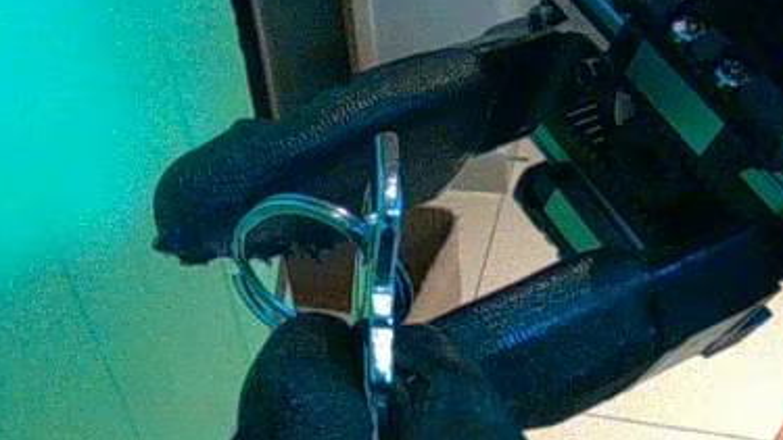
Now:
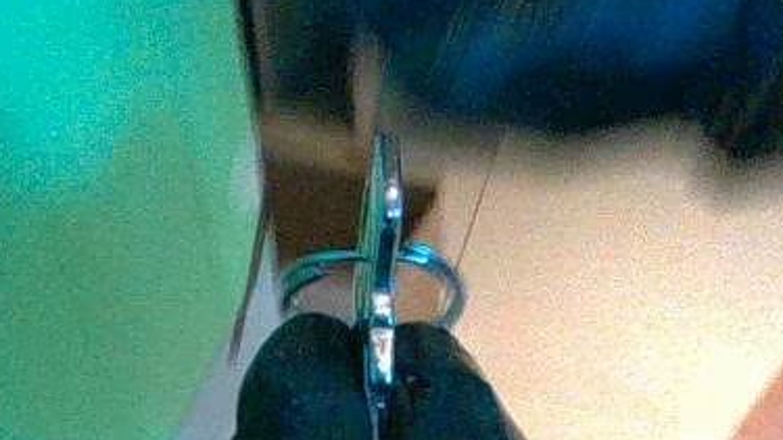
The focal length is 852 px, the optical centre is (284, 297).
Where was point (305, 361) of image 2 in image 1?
on the gripper
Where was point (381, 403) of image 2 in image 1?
on the gripper
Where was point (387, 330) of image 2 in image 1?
on the gripper
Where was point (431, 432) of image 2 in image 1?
on the gripper
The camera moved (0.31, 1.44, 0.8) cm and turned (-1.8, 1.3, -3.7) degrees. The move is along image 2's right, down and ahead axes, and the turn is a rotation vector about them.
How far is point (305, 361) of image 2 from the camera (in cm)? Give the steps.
In image 1: it moves with the camera, so can't triangulate
Depth ≈ 8.1 cm
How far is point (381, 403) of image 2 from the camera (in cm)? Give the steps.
In image 1: it moves with the camera, so can't triangulate
Depth ≈ 7.7 cm
